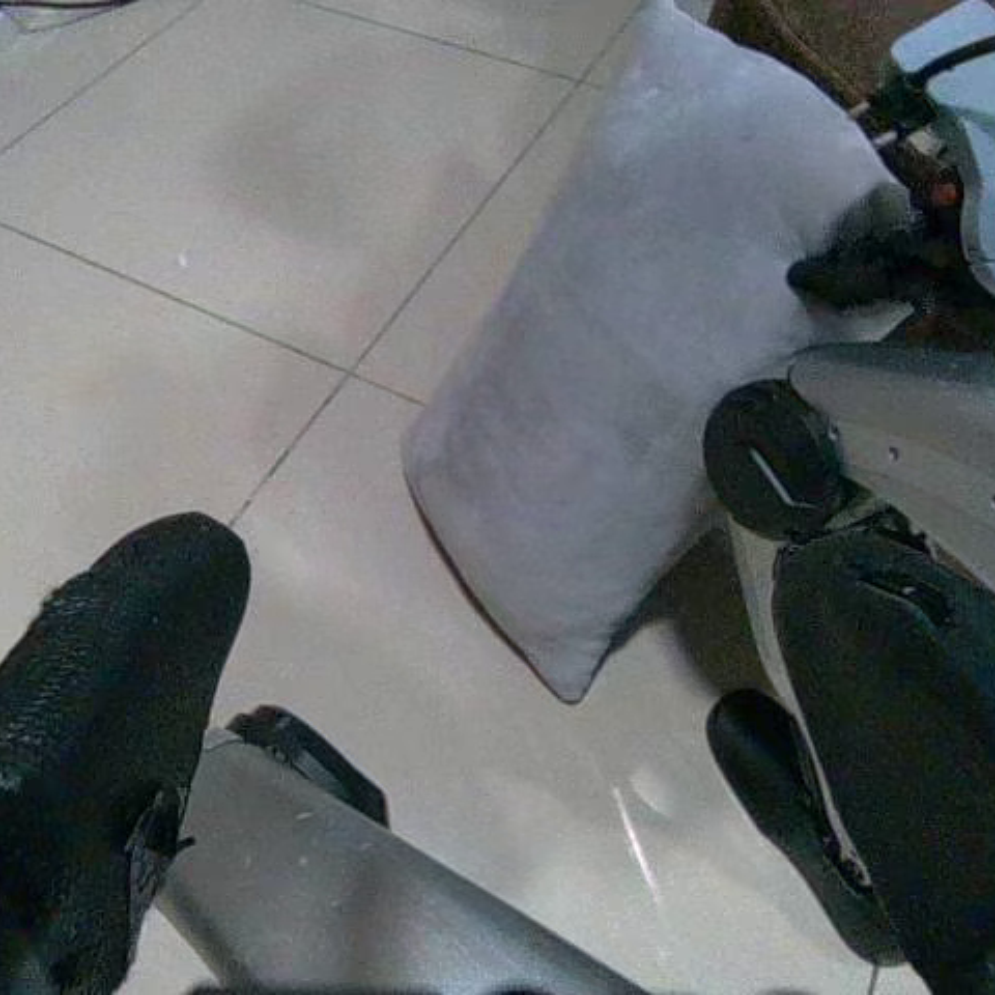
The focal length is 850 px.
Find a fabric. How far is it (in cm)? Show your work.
Pixel: (556, 477)
Edges: (508, 635), (812, 85)
Size in the image = sqrt((812 - 508)^2 + (635 - 85)^2) = 628 px
Actual size ≈ 41.5 cm
Distance = focal length * actual size / size in the image = 850 * 41.5 / 628 = 56.2 cm
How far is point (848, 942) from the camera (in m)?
0.58
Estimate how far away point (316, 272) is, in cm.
89.8
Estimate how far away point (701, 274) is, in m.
0.46
